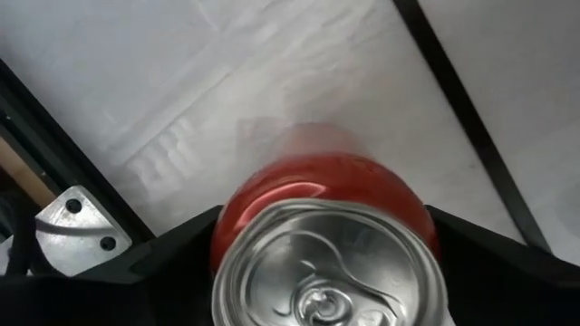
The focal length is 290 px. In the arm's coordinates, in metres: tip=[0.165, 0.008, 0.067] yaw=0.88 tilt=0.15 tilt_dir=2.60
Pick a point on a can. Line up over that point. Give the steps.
Can: pixel (329, 265)
Going straight down, the gripper lands at: (319, 216)
Gap right in the picture: about 0.000 m
Gap up in the picture: about -0.001 m
Picture right, in the arm's axes = (cos(yaw), sin(yaw)) = (cos(0.88), sin(0.88)) = (0.637, 0.771)
Picture up, in the arm's axes = (-sin(yaw), cos(yaw)) = (-0.771, 0.637)
Move = gap right * picture right + gap up * picture up = 0.000 * (0.637, 0.771) + (-0.001) * (-0.771, 0.637) = (0.001, -0.001) m
Target = tip + move = (0.165, 0.008) + (0.001, -0.001) = (0.166, 0.007) m
Length of the move = sqrt(0.001^2 + (-0.001)^2) = 0.001 m
Lined up to begin with (within 0.02 m)? 0.001 < 0.02, so yes
